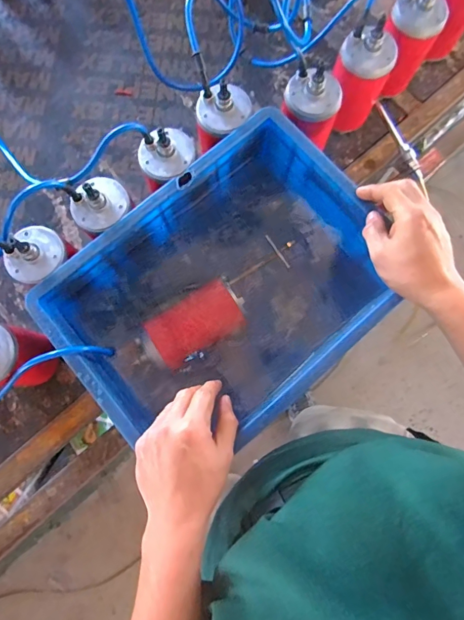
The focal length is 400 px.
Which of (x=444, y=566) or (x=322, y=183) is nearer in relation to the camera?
(x=444, y=566)

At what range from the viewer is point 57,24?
68.9 centimetres

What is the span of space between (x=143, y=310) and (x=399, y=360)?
1.052 meters

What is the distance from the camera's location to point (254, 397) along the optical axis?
51.1 cm

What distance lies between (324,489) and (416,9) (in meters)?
0.612

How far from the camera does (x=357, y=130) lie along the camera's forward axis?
2.181ft

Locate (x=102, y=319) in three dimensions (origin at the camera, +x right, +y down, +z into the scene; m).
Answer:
(-0.176, 0.012, 0.542)

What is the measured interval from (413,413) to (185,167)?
119.3cm

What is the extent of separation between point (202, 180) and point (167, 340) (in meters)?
0.211

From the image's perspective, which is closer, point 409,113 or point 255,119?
point 255,119

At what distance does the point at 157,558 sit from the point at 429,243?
40.2 cm

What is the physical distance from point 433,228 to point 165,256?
1.137 feet

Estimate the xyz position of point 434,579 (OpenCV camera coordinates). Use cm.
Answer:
(11.2, 14.9, 23.0)

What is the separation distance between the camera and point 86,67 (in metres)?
0.678

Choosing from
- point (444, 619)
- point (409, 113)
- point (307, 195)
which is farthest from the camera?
point (409, 113)

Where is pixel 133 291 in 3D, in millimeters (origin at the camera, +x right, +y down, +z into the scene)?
(-140, -27, 565)

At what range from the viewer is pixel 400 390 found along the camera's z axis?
136.0 cm

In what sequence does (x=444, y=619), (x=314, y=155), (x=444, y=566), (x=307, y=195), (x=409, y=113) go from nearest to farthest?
(x=444, y=619) → (x=444, y=566) → (x=314, y=155) → (x=307, y=195) → (x=409, y=113)

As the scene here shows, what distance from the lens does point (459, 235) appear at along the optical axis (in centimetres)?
143.6

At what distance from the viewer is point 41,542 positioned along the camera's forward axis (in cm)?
127.3

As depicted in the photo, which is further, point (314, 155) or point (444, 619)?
point (314, 155)

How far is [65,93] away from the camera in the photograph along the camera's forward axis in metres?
0.670

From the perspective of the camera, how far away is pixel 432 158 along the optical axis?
0.650 metres
